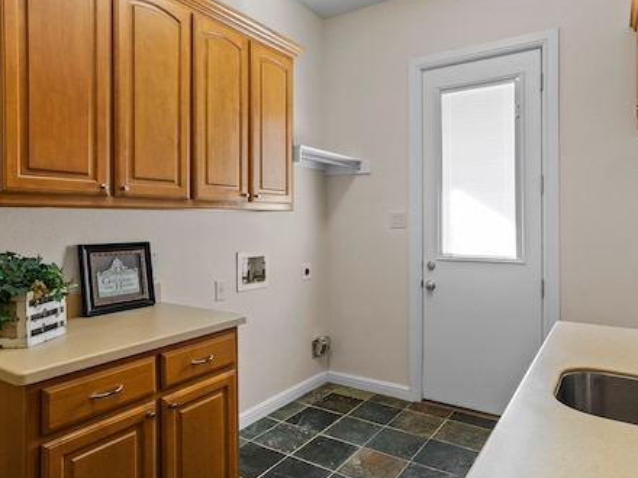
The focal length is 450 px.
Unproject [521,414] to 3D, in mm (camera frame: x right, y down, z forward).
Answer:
(469, 406, 1033)

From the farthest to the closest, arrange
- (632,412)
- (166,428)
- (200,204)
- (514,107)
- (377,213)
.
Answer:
1. (377,213)
2. (514,107)
3. (200,204)
4. (166,428)
5. (632,412)

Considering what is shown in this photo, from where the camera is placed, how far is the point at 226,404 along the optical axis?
197cm

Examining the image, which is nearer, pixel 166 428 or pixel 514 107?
pixel 166 428

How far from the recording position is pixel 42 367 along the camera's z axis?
1.36m

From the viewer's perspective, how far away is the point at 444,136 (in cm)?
304

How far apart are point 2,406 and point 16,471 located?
0.63 ft

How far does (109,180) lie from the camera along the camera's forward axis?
1754mm

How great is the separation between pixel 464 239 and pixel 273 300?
4.51ft

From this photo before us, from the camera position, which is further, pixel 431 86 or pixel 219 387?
pixel 431 86

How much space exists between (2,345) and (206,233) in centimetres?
121

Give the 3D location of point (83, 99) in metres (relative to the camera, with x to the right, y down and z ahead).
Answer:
(-0.86, -0.52, 1.66)

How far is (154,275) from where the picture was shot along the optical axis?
2335 mm

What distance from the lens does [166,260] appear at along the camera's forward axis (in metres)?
2.40

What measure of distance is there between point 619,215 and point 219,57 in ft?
7.69

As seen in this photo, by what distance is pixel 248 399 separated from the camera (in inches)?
115

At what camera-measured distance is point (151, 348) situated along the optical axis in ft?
5.47

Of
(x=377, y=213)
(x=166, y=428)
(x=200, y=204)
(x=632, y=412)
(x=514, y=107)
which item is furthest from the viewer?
(x=377, y=213)

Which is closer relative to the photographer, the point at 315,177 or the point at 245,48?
the point at 245,48

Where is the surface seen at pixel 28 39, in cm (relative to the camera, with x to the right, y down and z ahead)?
(-96, -66, 149)

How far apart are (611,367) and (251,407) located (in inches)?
85.8

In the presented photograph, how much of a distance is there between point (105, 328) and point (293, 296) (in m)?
1.62

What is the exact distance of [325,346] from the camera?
3.57 metres
